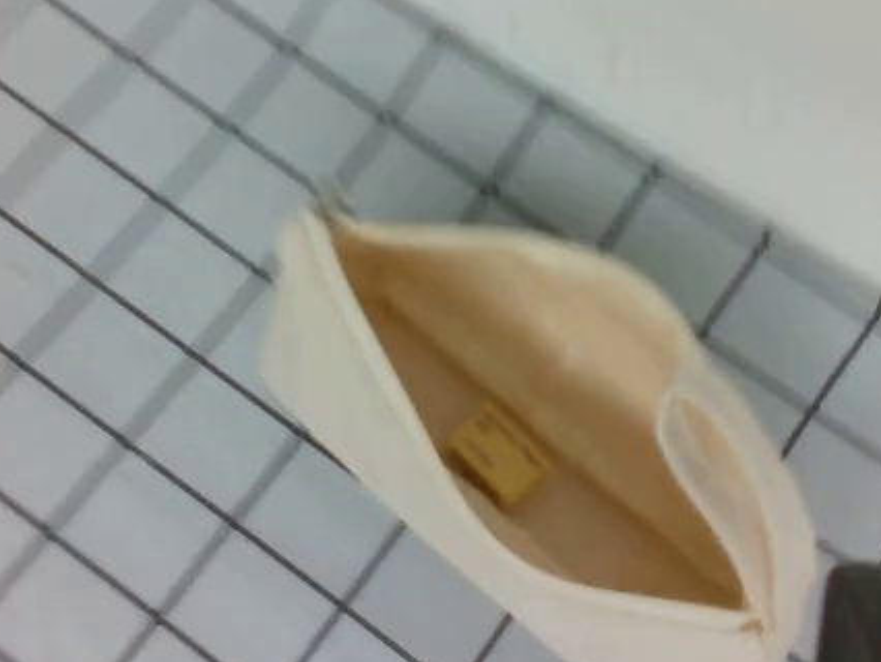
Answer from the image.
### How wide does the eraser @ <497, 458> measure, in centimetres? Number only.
2.4

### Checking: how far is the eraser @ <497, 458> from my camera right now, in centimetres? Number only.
45.8

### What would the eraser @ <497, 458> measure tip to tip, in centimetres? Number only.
3.5

